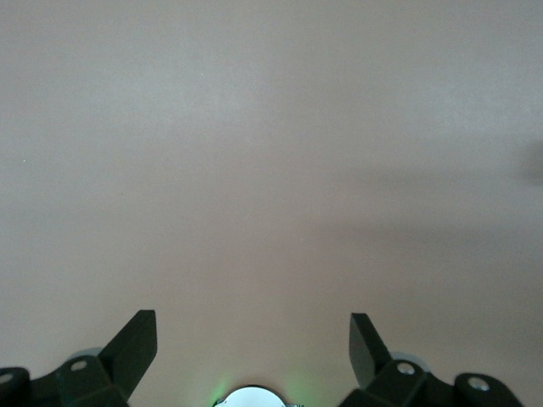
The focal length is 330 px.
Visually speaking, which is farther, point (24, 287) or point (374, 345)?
point (24, 287)

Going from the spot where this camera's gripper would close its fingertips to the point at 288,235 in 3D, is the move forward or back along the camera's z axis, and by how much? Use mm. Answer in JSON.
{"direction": "forward", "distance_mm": 467}

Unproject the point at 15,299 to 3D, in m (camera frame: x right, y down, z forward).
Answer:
(-0.554, 0.199, 0.699)

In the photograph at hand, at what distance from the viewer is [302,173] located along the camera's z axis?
60.3 cm

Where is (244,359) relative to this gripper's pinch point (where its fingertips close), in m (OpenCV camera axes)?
(-0.052, 0.264, 0.533)

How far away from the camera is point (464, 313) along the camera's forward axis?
2.117 ft

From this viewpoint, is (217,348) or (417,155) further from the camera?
(217,348)

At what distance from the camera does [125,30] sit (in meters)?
0.562

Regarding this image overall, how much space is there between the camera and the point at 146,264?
663 mm

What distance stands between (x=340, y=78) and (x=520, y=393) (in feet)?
2.409

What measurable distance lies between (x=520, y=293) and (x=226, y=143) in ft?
2.072

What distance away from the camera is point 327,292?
65.2cm

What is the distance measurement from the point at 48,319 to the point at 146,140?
1.495 ft

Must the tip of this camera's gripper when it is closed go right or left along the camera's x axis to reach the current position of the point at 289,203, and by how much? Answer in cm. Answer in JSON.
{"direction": "right", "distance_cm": 3.9}

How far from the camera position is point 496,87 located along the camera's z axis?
0.551m

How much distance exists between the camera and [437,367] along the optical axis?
2.214 ft

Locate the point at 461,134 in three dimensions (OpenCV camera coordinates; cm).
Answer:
(32.7, -12.7, 57.1)

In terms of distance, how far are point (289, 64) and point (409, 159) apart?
10.58 inches

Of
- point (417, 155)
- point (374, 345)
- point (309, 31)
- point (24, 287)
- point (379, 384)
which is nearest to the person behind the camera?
point (379, 384)

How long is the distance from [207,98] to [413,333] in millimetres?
606

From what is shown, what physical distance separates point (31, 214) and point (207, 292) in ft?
1.261

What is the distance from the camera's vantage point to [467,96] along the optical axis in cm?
55.7

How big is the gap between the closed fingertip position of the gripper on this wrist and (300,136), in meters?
0.467

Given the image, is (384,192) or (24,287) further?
(24,287)

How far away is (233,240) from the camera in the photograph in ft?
2.099

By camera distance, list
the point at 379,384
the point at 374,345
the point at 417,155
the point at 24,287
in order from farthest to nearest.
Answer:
the point at 24,287, the point at 417,155, the point at 374,345, the point at 379,384

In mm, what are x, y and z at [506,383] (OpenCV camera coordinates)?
(480, 365, 674)
